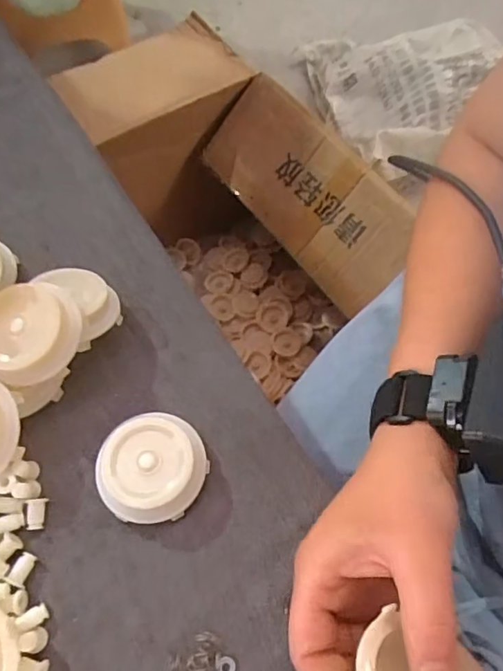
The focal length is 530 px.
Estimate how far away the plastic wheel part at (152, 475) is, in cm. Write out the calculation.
Edges: (95, 468), (209, 468)
True size ≈ 6.2 cm
Size in the image = 209 − 95 = 114 px
Depth = focal length × true size / size in the image = 530 × 6.2 / 114 = 28.8 cm
